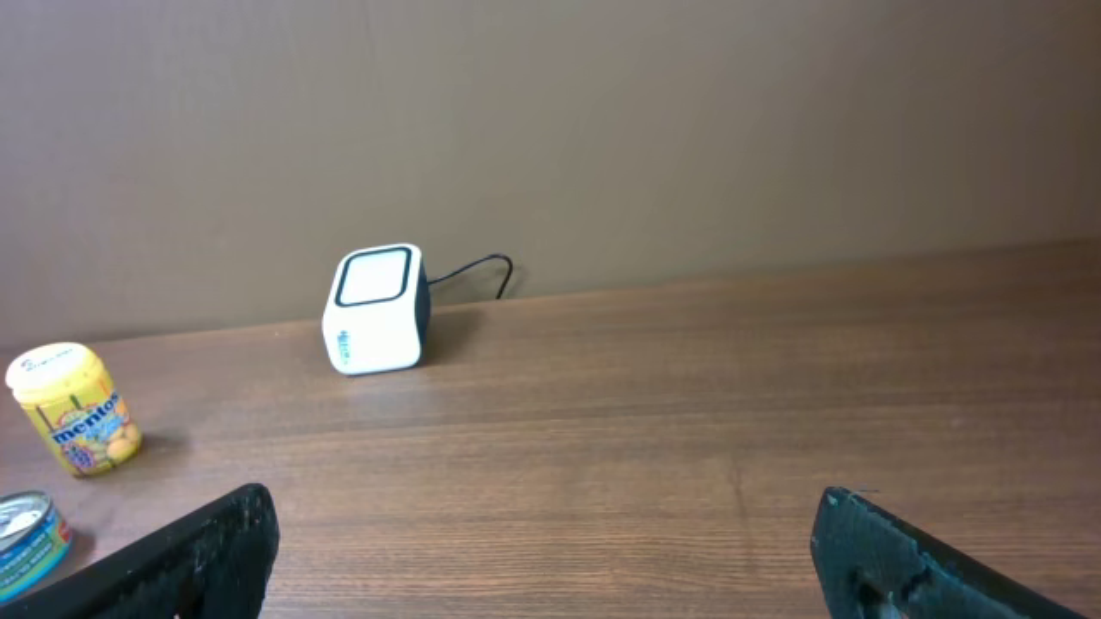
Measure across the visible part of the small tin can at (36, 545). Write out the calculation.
Real size ≈ 5.8 cm
Endpoints: (36, 492), (36, 582)
Size in the image = 582 − 492 = 90 px
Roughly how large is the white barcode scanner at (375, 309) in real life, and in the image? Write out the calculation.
Real size ≈ 9.9 cm
Endpoints: (323, 316), (429, 302)
Size in the image = √((429 − 323)² + (316 − 302)²) = 107 px
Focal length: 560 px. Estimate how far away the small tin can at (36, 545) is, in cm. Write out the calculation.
Depth = focal length × real size / size in the image = 560 × 5.8 / 90 = 36.1 cm
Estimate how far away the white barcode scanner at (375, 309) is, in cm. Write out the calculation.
Depth = focal length × real size / size in the image = 560 × 9.9 / 107 = 51.8 cm
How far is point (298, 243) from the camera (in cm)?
65.6
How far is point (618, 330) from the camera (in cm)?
54.0
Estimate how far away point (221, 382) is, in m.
0.565
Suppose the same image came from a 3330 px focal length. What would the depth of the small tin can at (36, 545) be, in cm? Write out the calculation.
Depth = focal length × real size / size in the image = 3330 × 5.8 / 90 = 214.6 cm
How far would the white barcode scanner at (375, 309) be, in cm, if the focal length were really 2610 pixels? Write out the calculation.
Depth = focal length × real size / size in the image = 2610 × 9.9 / 107 = 241.5 cm
